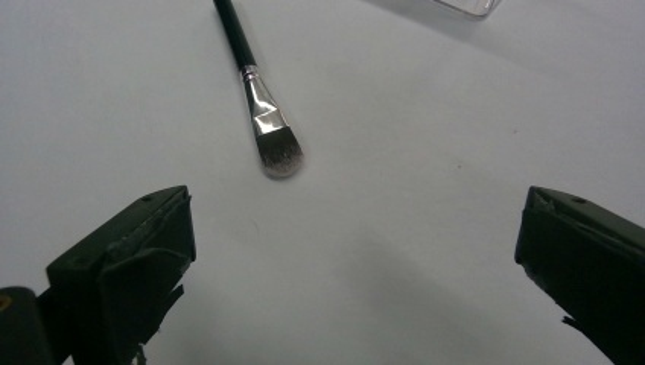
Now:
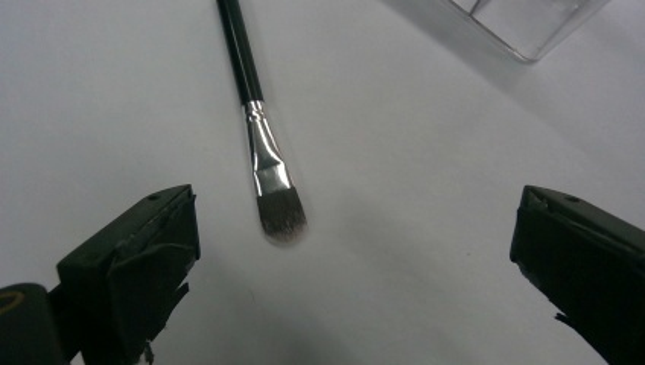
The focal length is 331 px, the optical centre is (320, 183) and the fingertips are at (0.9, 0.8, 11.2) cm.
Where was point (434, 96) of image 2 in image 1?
[403, 51]
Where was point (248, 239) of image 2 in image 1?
[249, 177]
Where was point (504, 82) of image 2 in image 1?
[462, 35]
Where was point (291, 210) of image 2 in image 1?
[287, 144]
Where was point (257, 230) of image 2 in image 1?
[258, 166]
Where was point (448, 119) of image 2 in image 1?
[418, 65]
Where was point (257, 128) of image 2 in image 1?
[253, 84]
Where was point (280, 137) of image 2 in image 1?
[273, 91]
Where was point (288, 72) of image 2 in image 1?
[276, 46]
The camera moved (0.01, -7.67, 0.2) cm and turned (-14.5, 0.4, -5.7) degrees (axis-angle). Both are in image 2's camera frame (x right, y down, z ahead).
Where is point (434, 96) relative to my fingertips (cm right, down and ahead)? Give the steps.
Same point in image 1: (403, 51)
Lens distortion: small
Without the rotation = (403, 51) rotated by (14.5, -0.4, 5.7) degrees = (432, -48)
Disparity in y = -48 - 96 = -144 px
Pixels from centre = -48 - 183 = -231 px
Depth = (focal length × move down - pixels from centre × move ahead) / disparity = (331 × (-7.67) - (-231) × 0.2) / (-144) = (-2538.77 - (-46.2)) / (-144) = -2492.57 / (-144) = 17.3 cm
Right of the camera = (x - centre x) × depth / focal length = (434 - 320) × 17.3 / 331 = 6.0 cm
Down from the camera = (y - centre y) × depth / focal length = (96 - 183) × 17.3 / 331 = -4.5 cm
Offset = (right, down, depth) - fingertips = (6.0, -4.5, 17.3) - (0.9, 0.8, 11.2) = (5.1, -5.3, 6.1) cm
Would closing now pinch that exact spot? no
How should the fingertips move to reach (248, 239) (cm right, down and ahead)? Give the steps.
Same point in image 1: (249, 177)
Lens distortion: small
Without the rotation = (249, 177) rotated by (14.5, -0.4, 5.7) degrees = (249, 83)
Disparity in y = 83 - 239 = -156 px
Pixels from centre = 83 - 183 = -100 px
Depth = (focal length × move down - pixels from centre × move ahead) / disparity = (331 × (-7.67) - (-100) × 0.2) / (-156) = (-2538.77 - (-20)) / (-156) = -2518.77 / (-156) = 16.1 cm
Right of the camera = (x - centre x) × depth / focal length = (248 - 320) × 16.1 / 331 = -3.5 cm
Down from the camera = (y - centre y) × depth / focal length = (239 - 183) × 16.1 / 331 = 2.7 cm
Offset = (right, down, depth) - fingertips = (-3.5, 2.7, 16.1) - (0.9, 0.8, 11.2) = (-4.4, 1.9, 4.9) cm
Would closing now pinch that exact spot? no
